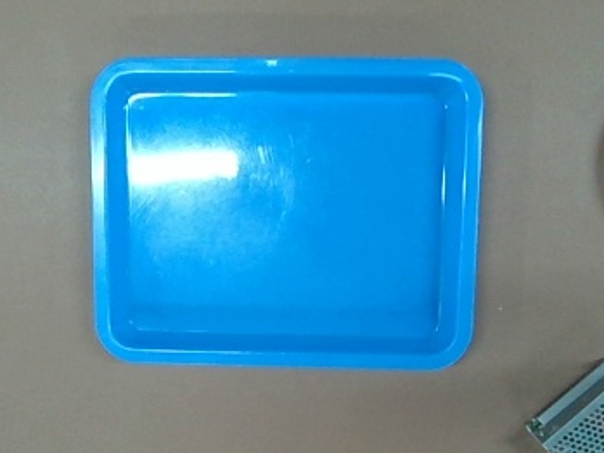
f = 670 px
what depth is the surface at (315, 133) at
a) 392 mm b) 610 mm c) 252 mm
Answer: b
How far apart are the surface at (362, 210) and the surface at (315, 133) in real space, point to point?
a) 157 mm b) 79 mm
Answer: b
distance from the surface at (357, 61) to the surface at (348, 279)?
a) 282 mm b) 125 mm c) 424 mm d) 188 mm
Answer: d
From where this photo was taken, how far away is the surface at (362, 210)?
a) 151 mm b) 1230 mm c) 303 mm d) 611 mm
Answer: d
What distance is the surface at (374, 0) from the camera at?
a) 607 mm b) 359 mm
Answer: a
